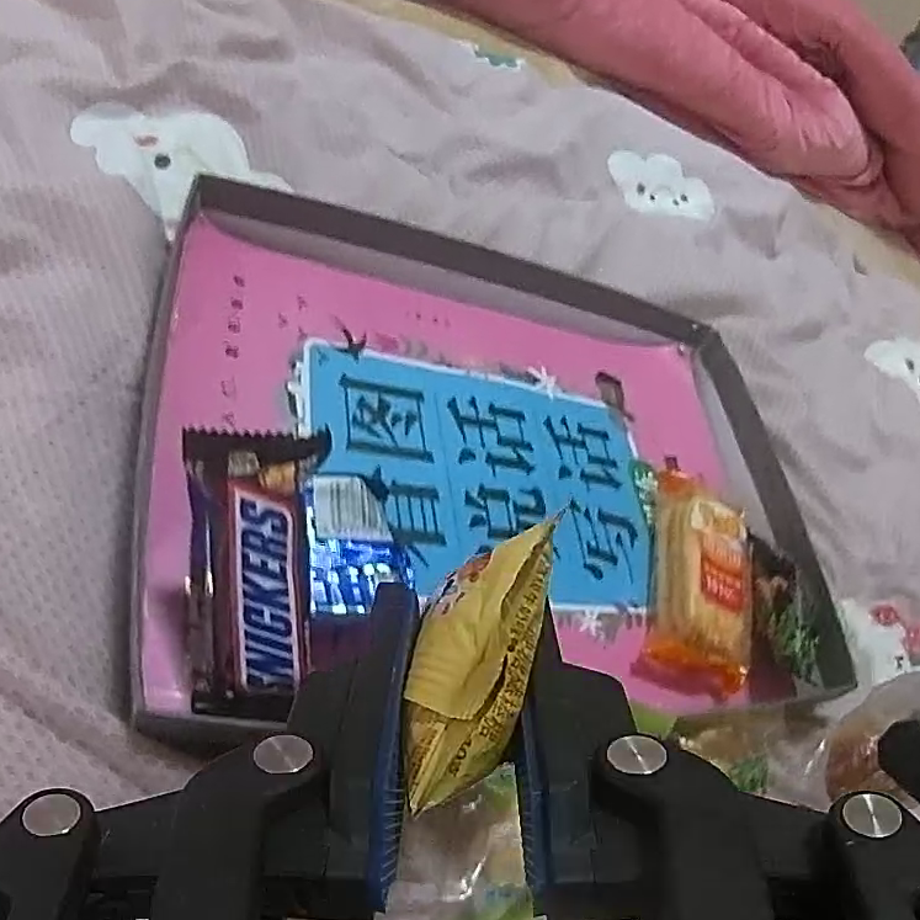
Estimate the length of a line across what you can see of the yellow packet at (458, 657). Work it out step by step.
Physical size ~ 1.5 cm
Opposite edges: (415, 644), (528, 678)
Size in the image = sqrt((528 - 415)**2 + (678 - 644)**2) = 118 px
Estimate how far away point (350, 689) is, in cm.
8.7
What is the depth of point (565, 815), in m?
0.072
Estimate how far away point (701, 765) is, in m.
0.075
